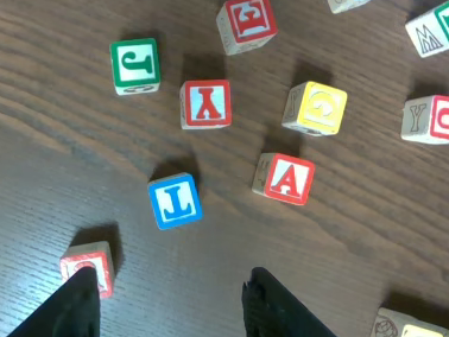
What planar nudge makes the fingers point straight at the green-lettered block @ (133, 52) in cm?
Translate 2.3 centimeters left and 2.1 centimeters up.
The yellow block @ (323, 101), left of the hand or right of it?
Looks like right.
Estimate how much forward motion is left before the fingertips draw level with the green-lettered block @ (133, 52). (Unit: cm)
18.3 centimeters more.
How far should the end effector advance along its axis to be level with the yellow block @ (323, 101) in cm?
The yellow block @ (323, 101): 17.9 centimeters.
